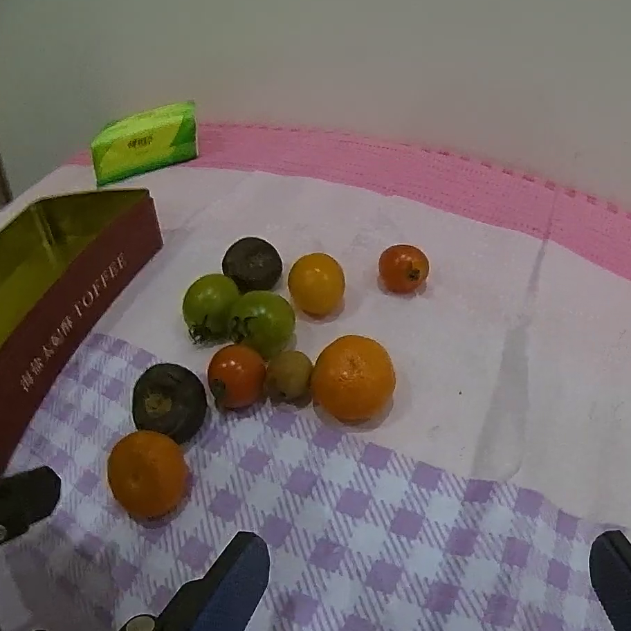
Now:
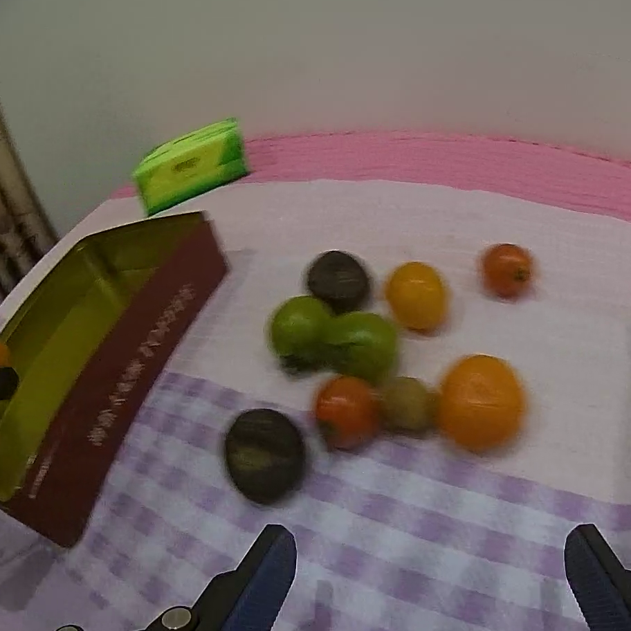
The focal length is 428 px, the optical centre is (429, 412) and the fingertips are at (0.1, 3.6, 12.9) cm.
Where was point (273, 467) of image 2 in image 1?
[172, 412]
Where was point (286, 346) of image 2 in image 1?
[196, 316]
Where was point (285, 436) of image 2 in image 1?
[184, 389]
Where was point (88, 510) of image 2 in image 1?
[11, 450]
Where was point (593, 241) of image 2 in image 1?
[494, 251]
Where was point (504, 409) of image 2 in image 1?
[372, 384]
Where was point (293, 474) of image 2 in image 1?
[188, 426]
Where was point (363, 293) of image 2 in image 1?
[273, 277]
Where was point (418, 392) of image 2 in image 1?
[303, 364]
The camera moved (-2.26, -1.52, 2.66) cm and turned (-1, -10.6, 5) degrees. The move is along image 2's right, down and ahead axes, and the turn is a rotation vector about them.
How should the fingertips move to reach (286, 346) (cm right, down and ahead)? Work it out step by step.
Match in image 1: (196, 316)
Lens distortion: too large to triangulate
Estimated depth ≈ 20.8 cm
Right of the camera ≈ -7.3 cm
Down from the camera ≈ -3.3 cm
Offset = (right, down, depth) − fingertips = (-7.3, -3.3, 20.8) − (0.1, 3.6, 12.9) = (-7.4, -6.9, 7.9) cm
Would the fingertips close on that exact spot? no
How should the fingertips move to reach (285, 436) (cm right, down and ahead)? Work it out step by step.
Match in image 1: (184, 389)
Lens distortion: significant, but it mostly cancels in the depth
Corrected for the turn = (184, 389) rotated by (1, 10.6, -5) degrees = (279, 400)
Disparity in y = 400 − 436 = -36 px
Pixels from centre = 400 − 412 = -12 px
Depth = (focal length × move down − pixels from centre × move ahead) ÷ disparity = (428 × (-1.52) − (-12) × 2.66) ÷ (-36) = (-650.56 − (-31.92)) ÷ (-36) = -618.64 ÷ (-36) = 17.2 cm
Right of the camera ≈ -6.0 cm
Down from the camera ≈ 1.0 cm
Offset = (right, down, depth) − fingertips = (-6.0, 1.0, 17.2) − (0.1, 3.6, 12.9) = (-6.1, -2.6, 4.3) cm
Would the fingertips close on that exact spot? no
